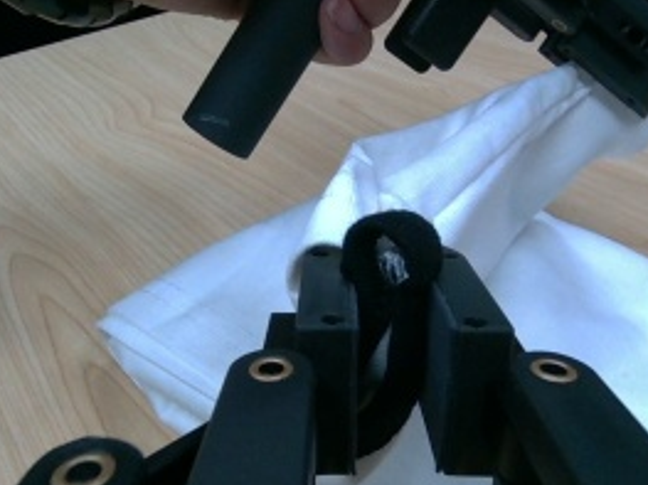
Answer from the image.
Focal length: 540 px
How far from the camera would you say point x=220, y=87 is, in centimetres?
15.7 cm
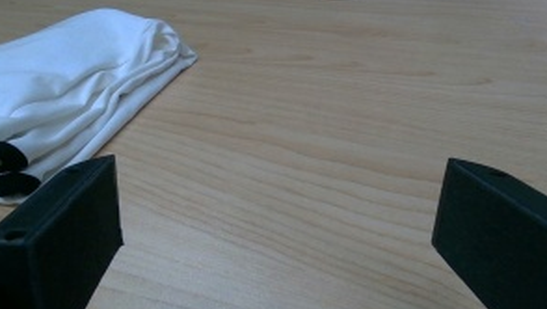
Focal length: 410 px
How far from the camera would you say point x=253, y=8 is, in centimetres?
40.7 cm
